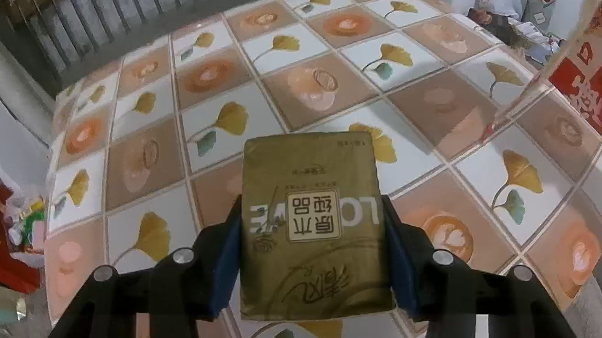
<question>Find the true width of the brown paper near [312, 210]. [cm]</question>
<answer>5.1 cm.</answer>
